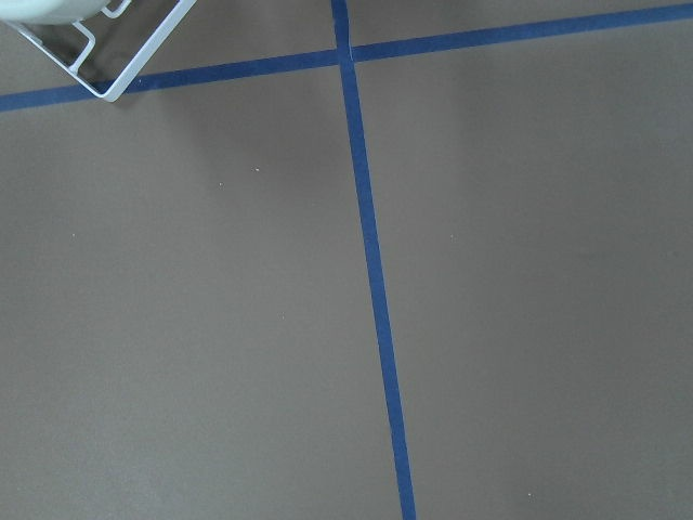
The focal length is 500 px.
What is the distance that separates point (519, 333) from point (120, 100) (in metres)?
0.306

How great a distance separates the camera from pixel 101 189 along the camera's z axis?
32.6cm

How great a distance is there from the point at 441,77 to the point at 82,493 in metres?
0.372

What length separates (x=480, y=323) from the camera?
13.68 inches

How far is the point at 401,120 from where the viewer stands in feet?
1.081

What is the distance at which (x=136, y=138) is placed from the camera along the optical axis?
0.323 metres

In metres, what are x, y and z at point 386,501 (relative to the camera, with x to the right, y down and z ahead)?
(0.028, 0.169, 0.358)

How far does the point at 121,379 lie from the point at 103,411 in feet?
0.084

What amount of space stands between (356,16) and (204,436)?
296 mm

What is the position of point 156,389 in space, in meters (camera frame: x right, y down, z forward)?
(-0.129, 0.086, 0.342)

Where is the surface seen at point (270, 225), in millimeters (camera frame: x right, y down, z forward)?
(-51, -25, 334)

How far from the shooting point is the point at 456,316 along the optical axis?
0.346 metres

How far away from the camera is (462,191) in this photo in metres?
0.337

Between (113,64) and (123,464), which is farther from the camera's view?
(123,464)

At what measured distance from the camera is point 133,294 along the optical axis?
334mm

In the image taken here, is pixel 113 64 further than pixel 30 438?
No

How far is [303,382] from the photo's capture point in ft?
1.137

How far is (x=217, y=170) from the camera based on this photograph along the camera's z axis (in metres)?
0.328

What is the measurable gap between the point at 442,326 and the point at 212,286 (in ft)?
0.518

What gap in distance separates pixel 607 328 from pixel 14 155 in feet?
1.354
